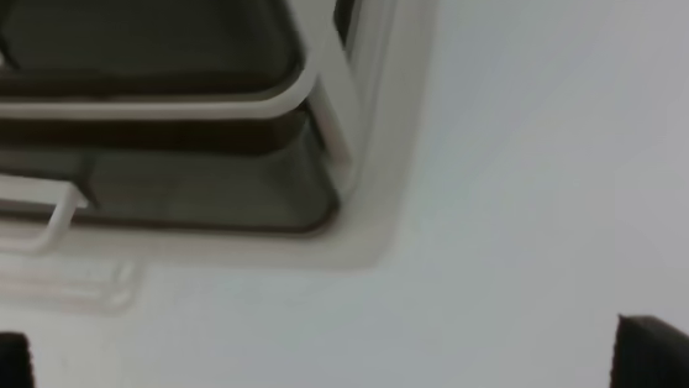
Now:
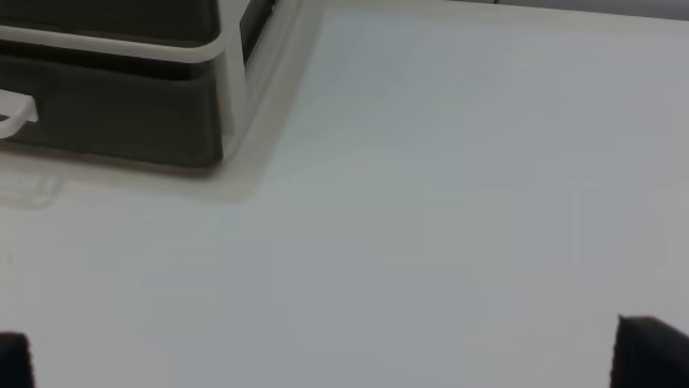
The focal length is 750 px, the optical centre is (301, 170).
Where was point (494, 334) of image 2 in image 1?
out of view
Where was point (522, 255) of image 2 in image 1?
out of view
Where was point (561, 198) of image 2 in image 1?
out of view
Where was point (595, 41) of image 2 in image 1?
out of view
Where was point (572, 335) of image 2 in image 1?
out of view
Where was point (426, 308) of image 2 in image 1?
out of view
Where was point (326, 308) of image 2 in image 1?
out of view
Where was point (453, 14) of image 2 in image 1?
out of view
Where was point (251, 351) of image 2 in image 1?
out of view
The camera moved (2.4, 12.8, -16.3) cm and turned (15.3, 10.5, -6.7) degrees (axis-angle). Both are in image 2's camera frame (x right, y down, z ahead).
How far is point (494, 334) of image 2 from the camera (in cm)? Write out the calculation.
In image 1: out of view, so can't triangulate
Estimated depth ≈ 41.9 cm
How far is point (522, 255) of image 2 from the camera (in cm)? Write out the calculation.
In image 1: out of view, so can't triangulate
Estimated depth ≈ 45.7 cm
